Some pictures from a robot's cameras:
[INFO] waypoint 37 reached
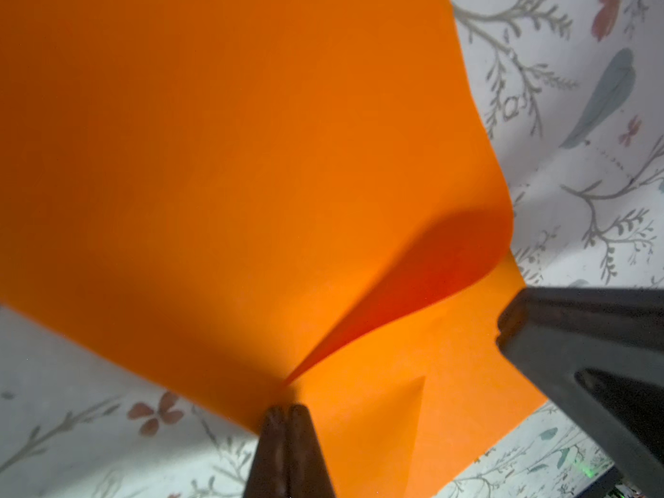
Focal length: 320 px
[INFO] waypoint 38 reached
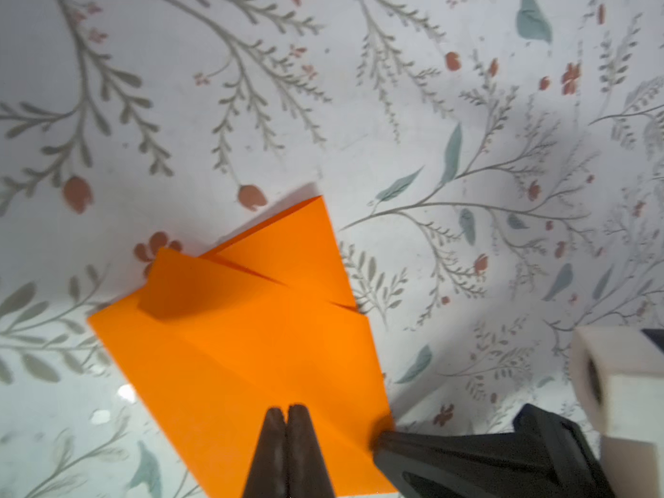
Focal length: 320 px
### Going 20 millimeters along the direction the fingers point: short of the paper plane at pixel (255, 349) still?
yes

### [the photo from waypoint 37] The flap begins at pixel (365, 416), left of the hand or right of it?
right

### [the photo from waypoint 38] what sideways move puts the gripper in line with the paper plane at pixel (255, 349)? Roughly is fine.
left by 13 millimeters

